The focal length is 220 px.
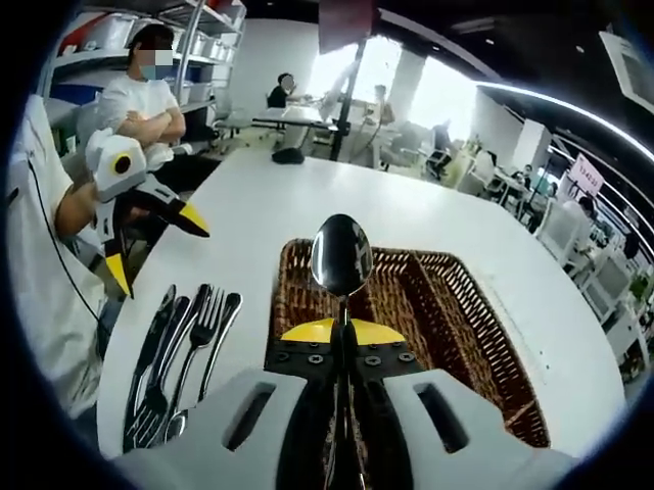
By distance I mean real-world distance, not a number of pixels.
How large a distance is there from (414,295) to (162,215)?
343 mm

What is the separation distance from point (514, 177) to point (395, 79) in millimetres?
2642

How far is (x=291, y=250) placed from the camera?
236 millimetres

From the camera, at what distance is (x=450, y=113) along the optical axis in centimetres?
332.8

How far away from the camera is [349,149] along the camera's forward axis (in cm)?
229.5

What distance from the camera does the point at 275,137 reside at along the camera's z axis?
2.996 metres

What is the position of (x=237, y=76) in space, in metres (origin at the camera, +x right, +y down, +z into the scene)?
(-1.588, -2.414, 2.542)

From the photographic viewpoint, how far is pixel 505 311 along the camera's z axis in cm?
28.1

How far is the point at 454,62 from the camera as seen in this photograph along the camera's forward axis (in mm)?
2805

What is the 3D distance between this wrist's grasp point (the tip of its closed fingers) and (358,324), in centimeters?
2.8

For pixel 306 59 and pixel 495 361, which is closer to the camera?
pixel 495 361

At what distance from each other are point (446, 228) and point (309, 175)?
1.208 feet

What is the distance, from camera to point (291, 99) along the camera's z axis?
116.14 inches

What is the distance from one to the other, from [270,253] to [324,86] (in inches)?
141.74

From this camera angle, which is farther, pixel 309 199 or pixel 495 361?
pixel 309 199

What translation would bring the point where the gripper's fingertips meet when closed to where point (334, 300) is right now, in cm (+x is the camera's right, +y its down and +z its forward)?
(-1.5, 2.8, 11.2)

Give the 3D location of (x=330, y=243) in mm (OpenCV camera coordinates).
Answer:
(-4, 10, 136)

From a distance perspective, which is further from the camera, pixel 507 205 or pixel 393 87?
pixel 393 87

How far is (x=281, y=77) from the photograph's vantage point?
102.86 inches

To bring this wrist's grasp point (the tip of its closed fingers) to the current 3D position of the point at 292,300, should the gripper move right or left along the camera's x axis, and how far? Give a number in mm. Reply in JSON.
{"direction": "left", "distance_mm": 60}

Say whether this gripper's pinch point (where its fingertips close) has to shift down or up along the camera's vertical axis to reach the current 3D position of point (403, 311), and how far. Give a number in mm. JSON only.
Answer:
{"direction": "down", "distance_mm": 49}

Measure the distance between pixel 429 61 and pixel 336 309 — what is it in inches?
175.93

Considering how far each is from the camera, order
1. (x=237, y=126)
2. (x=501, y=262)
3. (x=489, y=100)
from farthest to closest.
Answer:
(x=489, y=100), (x=237, y=126), (x=501, y=262)

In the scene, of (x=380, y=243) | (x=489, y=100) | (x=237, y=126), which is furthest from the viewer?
(x=489, y=100)

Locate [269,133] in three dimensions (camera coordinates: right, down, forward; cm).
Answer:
(-109.3, -151.6, 311.6)

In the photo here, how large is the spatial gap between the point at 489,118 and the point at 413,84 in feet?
6.173

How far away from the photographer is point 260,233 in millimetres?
313
